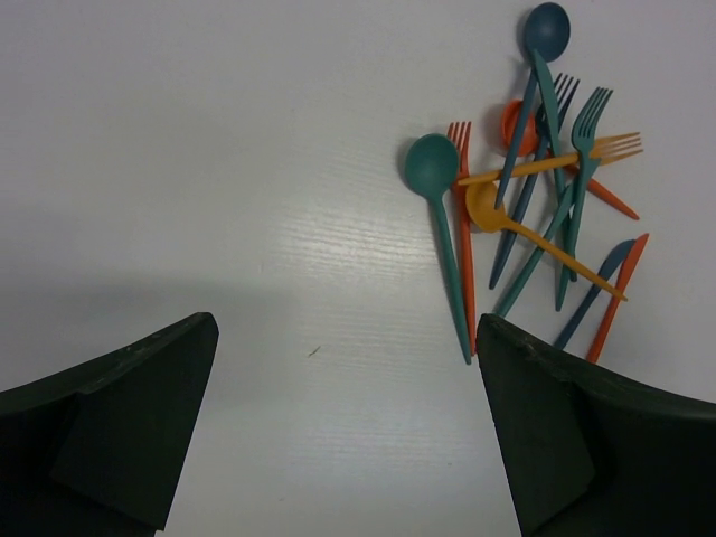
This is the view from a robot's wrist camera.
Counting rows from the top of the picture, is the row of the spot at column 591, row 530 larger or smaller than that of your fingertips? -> The row number is larger for the spot at column 591, row 530.
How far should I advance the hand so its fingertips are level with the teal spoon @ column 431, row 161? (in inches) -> Roughly 7.0 inches ahead of the tips.
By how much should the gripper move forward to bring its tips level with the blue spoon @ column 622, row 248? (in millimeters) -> Still 180 millimeters.
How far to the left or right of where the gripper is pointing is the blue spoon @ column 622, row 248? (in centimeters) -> 23.9 centimeters right, approximately.
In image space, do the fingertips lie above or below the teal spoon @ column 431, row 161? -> In the 2D image, the fingertips are below the teal spoon @ column 431, row 161.
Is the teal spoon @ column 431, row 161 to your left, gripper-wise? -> no
